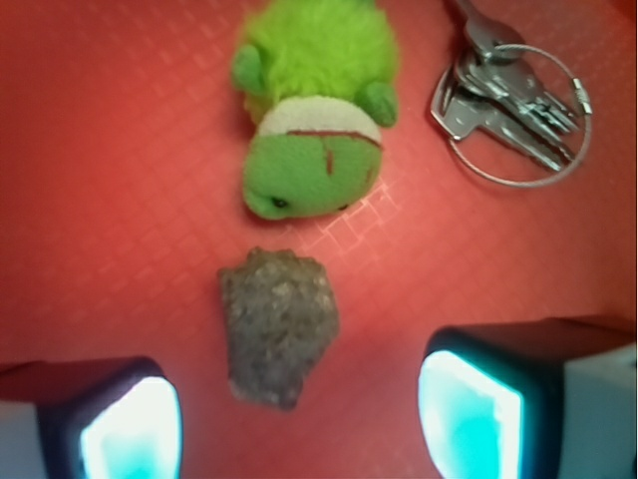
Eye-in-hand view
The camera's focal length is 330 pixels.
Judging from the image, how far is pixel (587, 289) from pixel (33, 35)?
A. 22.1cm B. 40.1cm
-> A
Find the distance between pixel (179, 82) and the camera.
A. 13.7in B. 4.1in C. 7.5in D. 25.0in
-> B
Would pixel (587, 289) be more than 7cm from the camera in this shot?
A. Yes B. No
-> A
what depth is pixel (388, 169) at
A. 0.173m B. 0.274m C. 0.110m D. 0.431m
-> C
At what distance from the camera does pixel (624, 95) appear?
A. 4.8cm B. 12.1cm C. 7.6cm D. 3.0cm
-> B
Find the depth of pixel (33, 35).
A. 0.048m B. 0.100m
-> B
